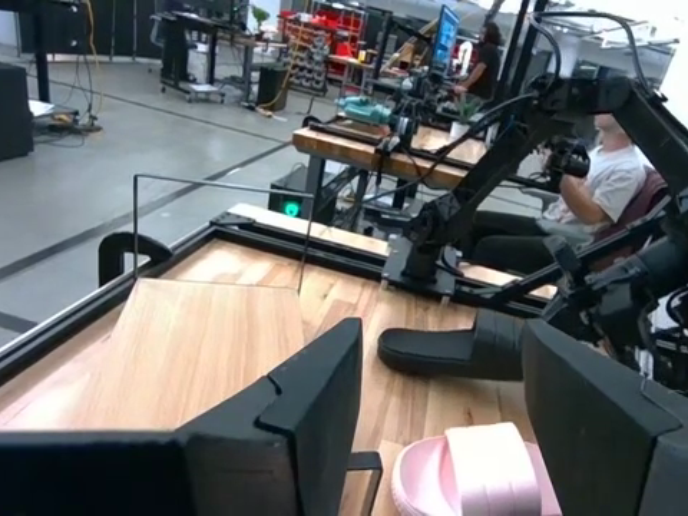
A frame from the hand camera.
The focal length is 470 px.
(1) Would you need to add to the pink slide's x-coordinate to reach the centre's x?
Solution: no
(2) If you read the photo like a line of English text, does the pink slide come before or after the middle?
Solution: after
